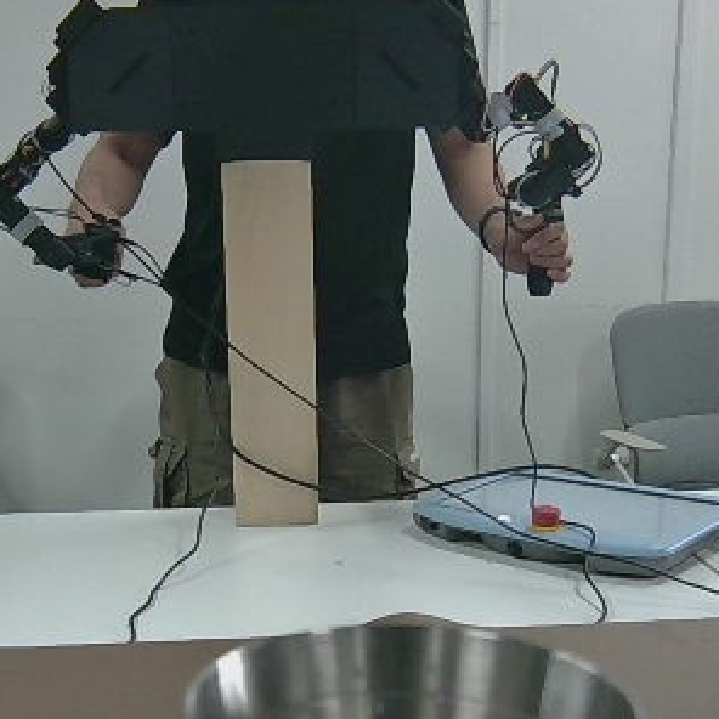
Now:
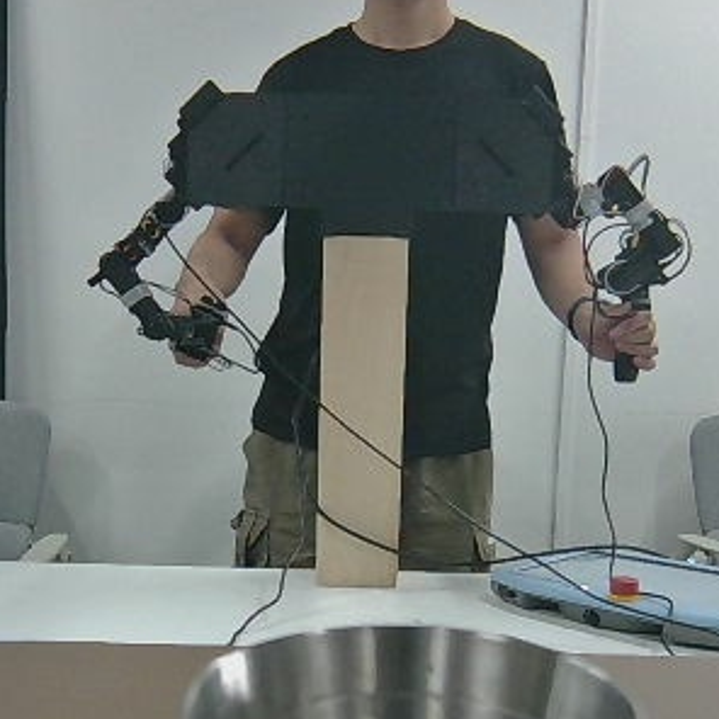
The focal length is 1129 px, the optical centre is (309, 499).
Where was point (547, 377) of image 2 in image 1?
[466, 273]
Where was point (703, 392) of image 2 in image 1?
[622, 281]
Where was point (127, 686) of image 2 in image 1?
[26, 705]
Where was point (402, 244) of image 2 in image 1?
[303, 166]
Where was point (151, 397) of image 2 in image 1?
[60, 315]
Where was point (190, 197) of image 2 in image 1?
[75, 124]
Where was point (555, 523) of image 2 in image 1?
[479, 426]
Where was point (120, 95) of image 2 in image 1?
out of view
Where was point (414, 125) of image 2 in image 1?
[310, 36]
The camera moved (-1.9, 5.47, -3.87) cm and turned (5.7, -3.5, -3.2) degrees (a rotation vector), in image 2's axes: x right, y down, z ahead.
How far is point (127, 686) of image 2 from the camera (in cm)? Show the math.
Match in image 1: (26, 705)
Lens distortion: small
Corrected for the turn = (26, 705) rotated by (-5.7, 3.5, 3.2) degrees = (79, 805)
Shift in y = 805 - 686 = 119 px
Pixels from centre = 805 - 499 = 306 px
Depth = (focal length × move down - pixels from centre × move ahead) / shift = (1129 × 5.47 - 306 × (-3.87)) / 119 = (6175.63 - (-1184.22)) / 119 = 7359.85 / 119 = 61.8 cm
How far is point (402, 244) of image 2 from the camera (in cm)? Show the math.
Match in image 1: (303, 166)
Lens distortion: small
Corrected for the turn = (303, 166) rotated by (-5.7, 3.5, 3.2) degrees = (386, 287)
Shift in y = 287 - 244 = 43 px
Pixels from centre = 287 - 499 = -212 px
Depth = (focal length × move down - pixels from centre × move ahead) / shift = (1129 × 5.47 - (-212) × (-3.87)) / 43 = (6175.63 - 820.44) / 43 = 5355.19 / 43 = 124.5 cm
